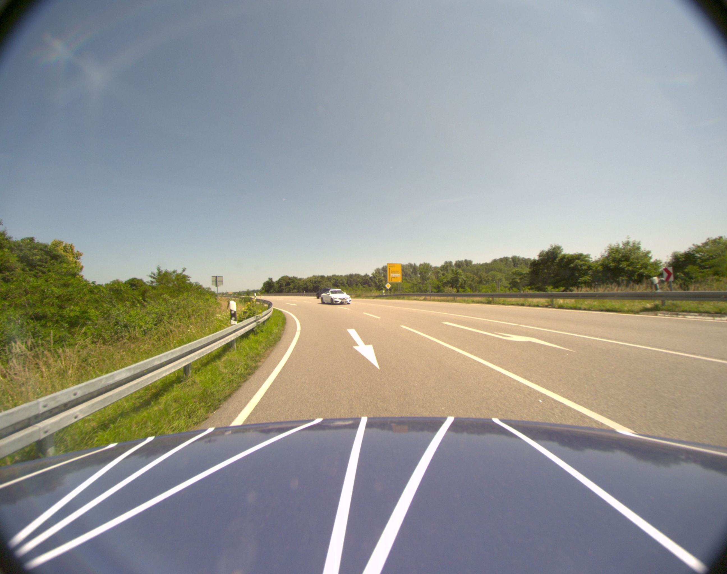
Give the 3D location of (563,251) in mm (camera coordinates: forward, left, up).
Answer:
(30106, -23450, 4467)

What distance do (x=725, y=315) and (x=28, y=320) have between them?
742 inches

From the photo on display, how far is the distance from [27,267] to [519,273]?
53.1 meters

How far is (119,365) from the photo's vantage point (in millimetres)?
5017

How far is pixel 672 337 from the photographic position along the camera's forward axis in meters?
6.40

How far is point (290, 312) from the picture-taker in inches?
717

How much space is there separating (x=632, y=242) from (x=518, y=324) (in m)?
27.7

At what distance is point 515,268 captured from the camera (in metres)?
33.9

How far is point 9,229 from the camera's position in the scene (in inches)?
985

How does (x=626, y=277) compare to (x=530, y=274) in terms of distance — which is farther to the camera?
(x=530, y=274)

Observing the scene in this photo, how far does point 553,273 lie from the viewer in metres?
33.6

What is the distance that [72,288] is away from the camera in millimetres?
7247

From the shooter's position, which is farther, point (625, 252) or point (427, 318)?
point (625, 252)

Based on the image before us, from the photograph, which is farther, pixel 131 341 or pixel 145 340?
pixel 145 340

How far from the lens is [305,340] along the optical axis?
8.30 m

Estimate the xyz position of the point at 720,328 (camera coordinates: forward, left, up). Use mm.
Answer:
(7017, -9774, -1055)

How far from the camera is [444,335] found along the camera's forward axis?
814 centimetres

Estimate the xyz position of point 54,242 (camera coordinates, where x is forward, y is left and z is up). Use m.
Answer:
(32.36, 39.32, 6.04)

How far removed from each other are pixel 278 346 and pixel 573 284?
1252 inches

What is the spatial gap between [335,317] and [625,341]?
1147 cm

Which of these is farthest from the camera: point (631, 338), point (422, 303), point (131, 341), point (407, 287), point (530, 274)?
point (407, 287)

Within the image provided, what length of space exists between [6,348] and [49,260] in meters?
34.6

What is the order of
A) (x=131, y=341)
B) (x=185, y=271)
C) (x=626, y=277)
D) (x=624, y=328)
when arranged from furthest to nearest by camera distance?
(x=185, y=271) → (x=626, y=277) → (x=624, y=328) → (x=131, y=341)
